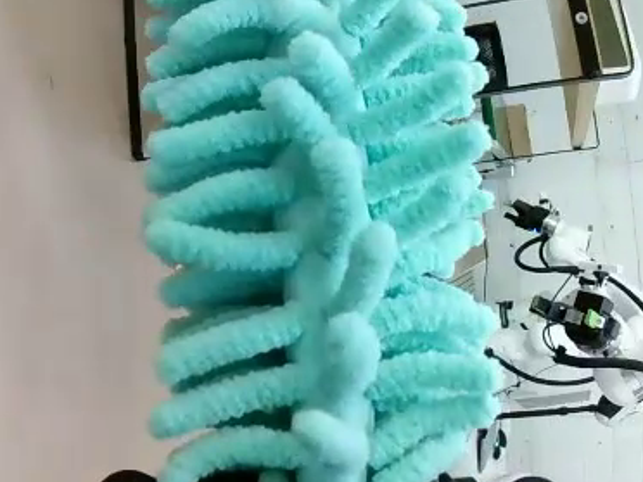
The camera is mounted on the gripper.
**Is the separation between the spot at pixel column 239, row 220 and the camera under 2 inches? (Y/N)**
N

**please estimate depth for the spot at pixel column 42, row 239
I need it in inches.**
Maybe 14.6 inches.

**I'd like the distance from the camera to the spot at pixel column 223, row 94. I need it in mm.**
Roughly 95 millimeters.

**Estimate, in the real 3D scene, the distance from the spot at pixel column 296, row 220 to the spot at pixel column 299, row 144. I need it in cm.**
They're about 1.1 centimeters apart.

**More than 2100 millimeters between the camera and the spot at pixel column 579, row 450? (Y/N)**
Y

